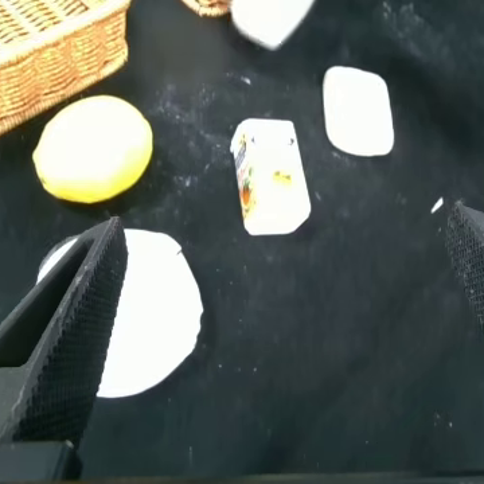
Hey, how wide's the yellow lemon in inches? 3.1 in
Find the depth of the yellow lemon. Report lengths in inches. 10.8 in
